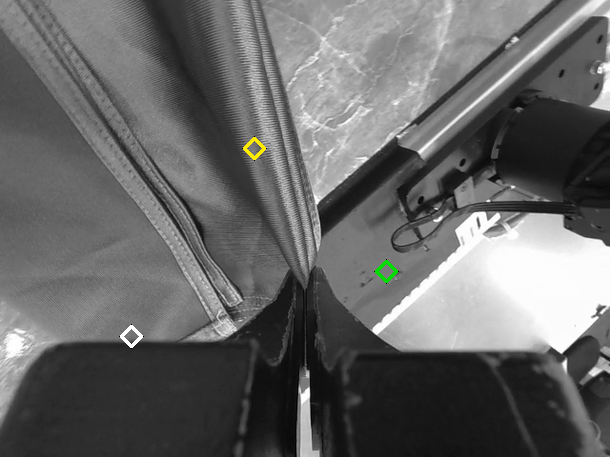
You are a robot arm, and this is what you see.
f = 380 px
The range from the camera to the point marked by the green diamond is 283 mm.
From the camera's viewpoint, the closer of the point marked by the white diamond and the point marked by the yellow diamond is the point marked by the yellow diamond.
